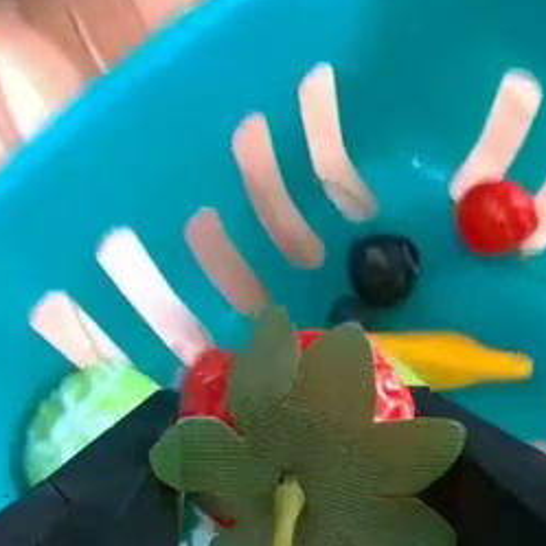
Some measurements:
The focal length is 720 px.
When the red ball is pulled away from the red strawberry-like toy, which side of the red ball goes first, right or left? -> right
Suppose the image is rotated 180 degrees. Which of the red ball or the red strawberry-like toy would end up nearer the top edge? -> the red strawberry-like toy
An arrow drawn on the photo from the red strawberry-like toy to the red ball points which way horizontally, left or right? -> right
